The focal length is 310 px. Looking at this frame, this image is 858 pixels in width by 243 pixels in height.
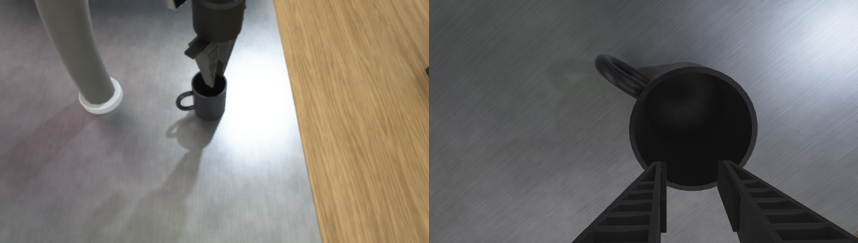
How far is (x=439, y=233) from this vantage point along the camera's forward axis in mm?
300

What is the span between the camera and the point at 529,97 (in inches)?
10.44

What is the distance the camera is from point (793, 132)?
25.4 cm

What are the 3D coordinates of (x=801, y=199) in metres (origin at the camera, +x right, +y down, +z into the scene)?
(0.141, 0.069, 0.266)

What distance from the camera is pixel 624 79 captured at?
17.6 cm

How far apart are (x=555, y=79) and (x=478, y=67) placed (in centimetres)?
6.3

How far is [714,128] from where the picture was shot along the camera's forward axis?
0.254 metres

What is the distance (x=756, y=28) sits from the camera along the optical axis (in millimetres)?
239

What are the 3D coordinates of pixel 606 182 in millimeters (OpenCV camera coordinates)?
(-33, 53, 276)

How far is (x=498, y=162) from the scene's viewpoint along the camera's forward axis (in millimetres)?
280

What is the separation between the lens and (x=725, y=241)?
28.0 cm

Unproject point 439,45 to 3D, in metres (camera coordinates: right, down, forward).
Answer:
(-0.164, -0.061, 0.262)

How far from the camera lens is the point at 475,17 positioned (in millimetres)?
255
